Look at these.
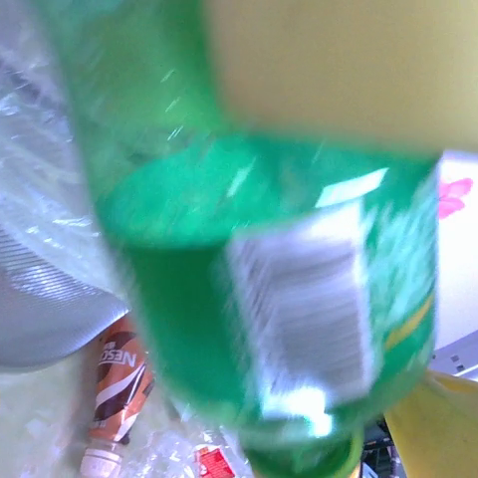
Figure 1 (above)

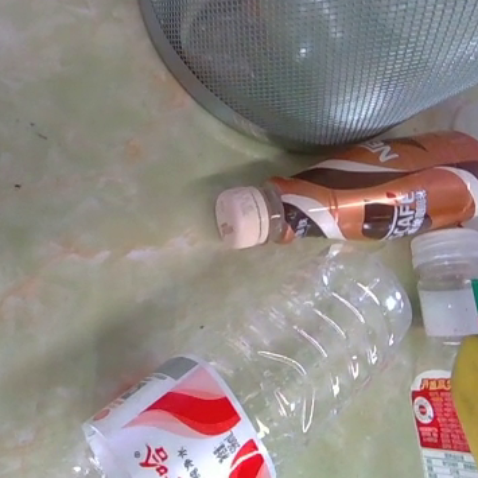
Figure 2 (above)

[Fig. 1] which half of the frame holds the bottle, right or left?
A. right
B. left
B
